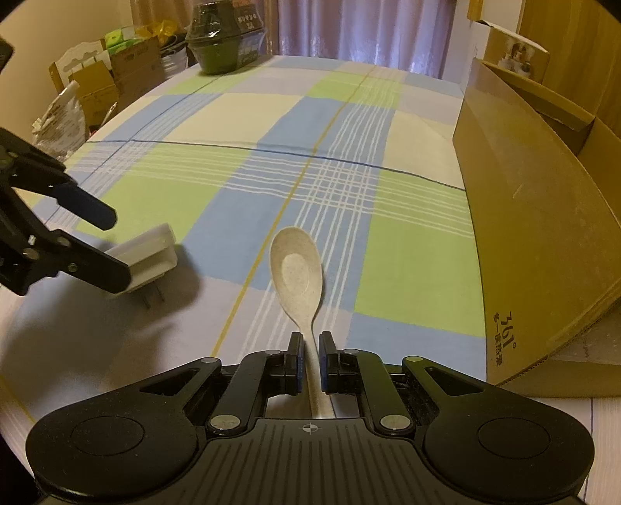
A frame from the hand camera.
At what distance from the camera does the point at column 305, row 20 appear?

105.7 cm

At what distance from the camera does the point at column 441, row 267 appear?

21.3 cm

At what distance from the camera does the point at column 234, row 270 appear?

20.9 cm

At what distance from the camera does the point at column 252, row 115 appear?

36.5 cm

